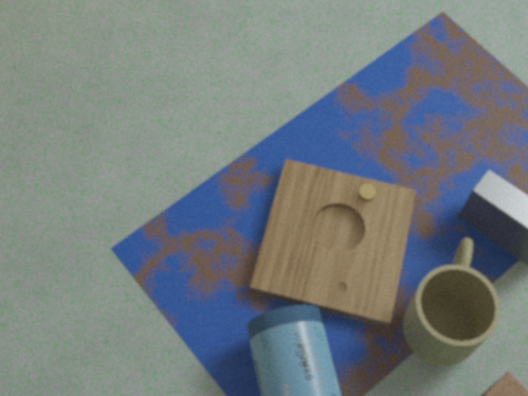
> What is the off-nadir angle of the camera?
25°.
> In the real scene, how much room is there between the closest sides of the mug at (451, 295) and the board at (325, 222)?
1.2 centimetres.
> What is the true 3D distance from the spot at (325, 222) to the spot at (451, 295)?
13.9 centimetres.
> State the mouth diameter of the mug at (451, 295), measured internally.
6.5 centimetres.
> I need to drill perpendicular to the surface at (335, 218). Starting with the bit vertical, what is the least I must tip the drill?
0°.
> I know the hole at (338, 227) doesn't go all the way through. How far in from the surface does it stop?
1.0 centimetres.
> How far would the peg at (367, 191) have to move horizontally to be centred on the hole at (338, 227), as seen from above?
4.6 centimetres.
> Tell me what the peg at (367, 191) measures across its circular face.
1.6 centimetres.
